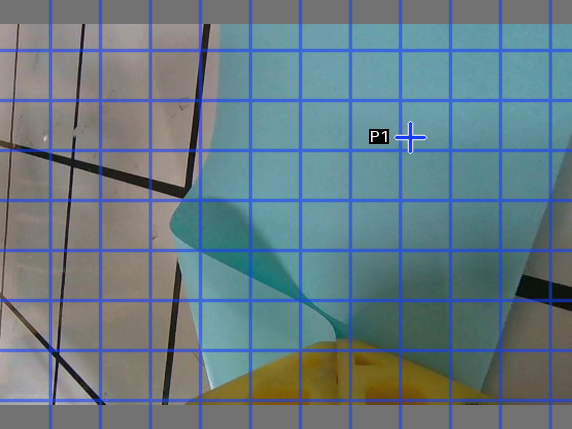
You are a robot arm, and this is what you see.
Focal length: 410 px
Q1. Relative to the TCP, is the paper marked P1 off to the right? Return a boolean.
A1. true

